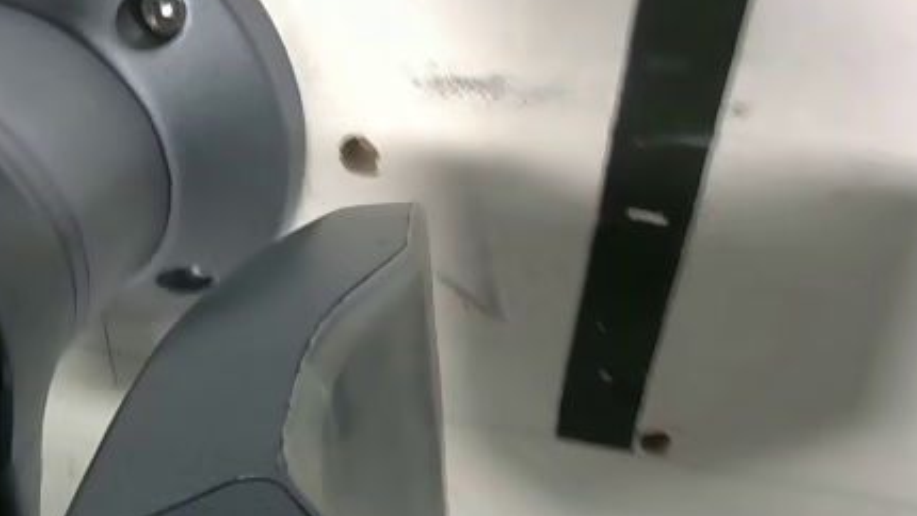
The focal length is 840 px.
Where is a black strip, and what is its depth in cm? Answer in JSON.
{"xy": [668, 139], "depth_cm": 16.5}
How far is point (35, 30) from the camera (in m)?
0.15
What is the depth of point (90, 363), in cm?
23.5
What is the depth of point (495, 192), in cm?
18.0
